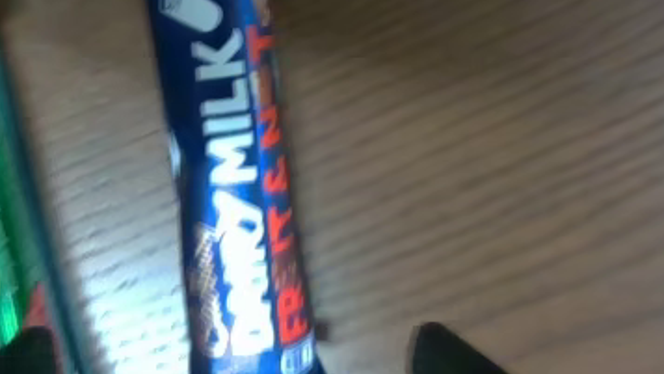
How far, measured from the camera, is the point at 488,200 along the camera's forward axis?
0.164 m

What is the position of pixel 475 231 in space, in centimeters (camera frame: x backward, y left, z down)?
(-16.6, -3.6, 1.1)

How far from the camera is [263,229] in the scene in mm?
133

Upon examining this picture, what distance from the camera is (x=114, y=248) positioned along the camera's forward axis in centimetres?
15.2

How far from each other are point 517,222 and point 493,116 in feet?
0.095

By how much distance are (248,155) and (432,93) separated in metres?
0.053

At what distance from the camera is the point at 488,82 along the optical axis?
155 millimetres

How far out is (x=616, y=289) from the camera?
176 mm

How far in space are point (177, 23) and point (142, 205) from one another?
0.053m

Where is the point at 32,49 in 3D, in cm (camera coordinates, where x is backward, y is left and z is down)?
(-13.5, 7.2, -3.3)

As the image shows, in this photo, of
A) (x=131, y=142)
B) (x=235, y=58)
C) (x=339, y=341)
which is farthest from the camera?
(x=339, y=341)

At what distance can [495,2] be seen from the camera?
5.92 inches

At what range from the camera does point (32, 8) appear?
0.133 metres

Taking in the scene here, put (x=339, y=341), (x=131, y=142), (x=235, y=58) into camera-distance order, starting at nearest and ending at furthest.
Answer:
1. (x=235, y=58)
2. (x=131, y=142)
3. (x=339, y=341)

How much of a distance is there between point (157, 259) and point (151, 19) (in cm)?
6.4

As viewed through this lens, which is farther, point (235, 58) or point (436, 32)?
point (436, 32)

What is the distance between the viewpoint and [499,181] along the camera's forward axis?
0.534ft

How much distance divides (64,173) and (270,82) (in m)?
0.060

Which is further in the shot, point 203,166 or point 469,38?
point 469,38

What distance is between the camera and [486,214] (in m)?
0.165

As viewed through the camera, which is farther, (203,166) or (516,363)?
(516,363)

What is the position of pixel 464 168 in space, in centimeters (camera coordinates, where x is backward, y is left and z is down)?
(-16.1, -3.2, -0.5)

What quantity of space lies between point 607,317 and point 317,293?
0.078 m
